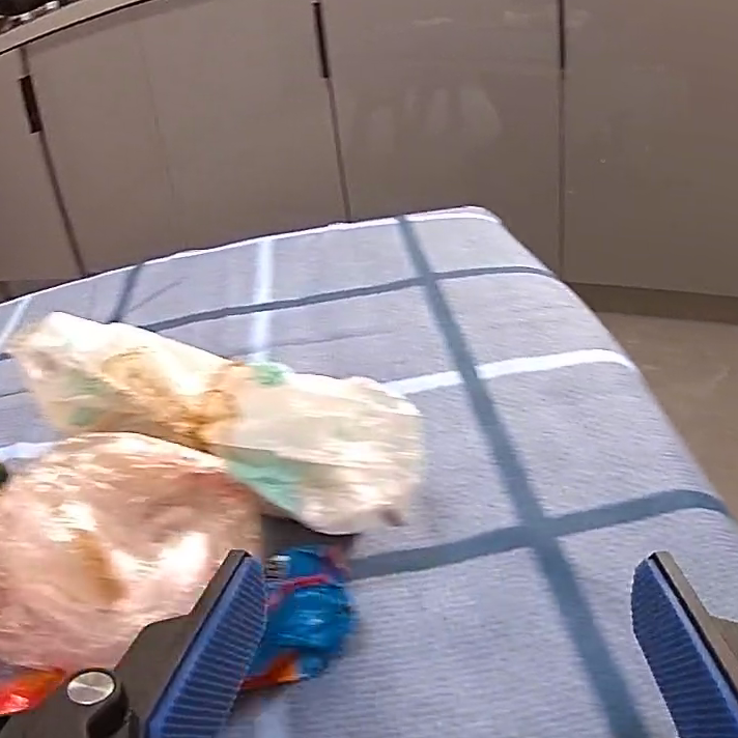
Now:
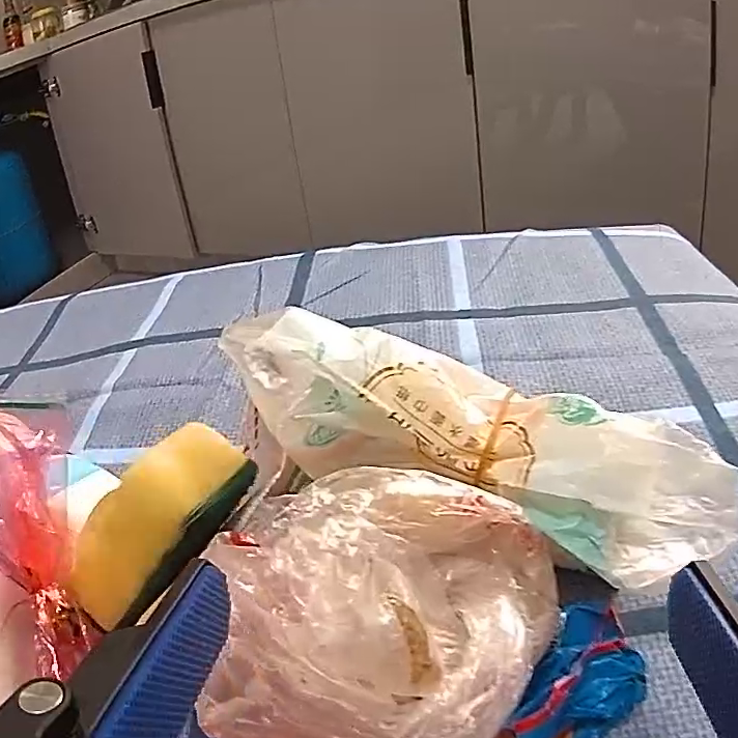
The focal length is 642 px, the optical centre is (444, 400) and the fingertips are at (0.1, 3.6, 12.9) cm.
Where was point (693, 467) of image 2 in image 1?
[370, 416]
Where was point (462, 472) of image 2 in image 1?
[181, 435]
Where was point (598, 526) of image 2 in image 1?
[291, 473]
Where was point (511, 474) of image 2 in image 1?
[219, 433]
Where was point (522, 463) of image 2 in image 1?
[229, 424]
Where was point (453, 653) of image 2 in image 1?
[143, 576]
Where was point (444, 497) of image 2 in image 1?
[149, 453]
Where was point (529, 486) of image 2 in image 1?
[232, 443]
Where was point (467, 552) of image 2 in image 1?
[181, 501]
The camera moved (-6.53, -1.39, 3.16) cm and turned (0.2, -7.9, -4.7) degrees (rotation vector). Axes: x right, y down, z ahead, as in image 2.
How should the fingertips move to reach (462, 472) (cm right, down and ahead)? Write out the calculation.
Match in image 1: (181, 435)
Lens distortion: too large to triangulate
Depth ≈ 18.1 cm
Right of the camera = (x - centre x) × depth / focal length = (462 - 444) × 18.1 / 642 = 0.5 cm
Down from the camera = (y - centre y) × depth / focal length = (472 - 400) × 18.1 / 642 = 2.0 cm
From the fingertips = (right, down, depth) - fingertips = (0.5, 2.0, 18.1) - (0.1, 3.6, 12.9) = (0.4, -1.6, 5.2) cm
Is that point where the fingertips would close? no
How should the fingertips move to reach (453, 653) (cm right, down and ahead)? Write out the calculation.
Match in image 1: (143, 576)
Lens distortion: too large to triangulate
Depth ≈ 13.3 cm
Right of the camera ≈ 0.2 cm
Down from the camera ≈ 5.5 cm
From the fingertips = (right, down, depth) - fingertips = (0.2, 5.5, 13.3) - (0.1, 3.6, 12.9) = (0.1, 1.9, 0.4) cm
Is that point where the fingertips would close? no
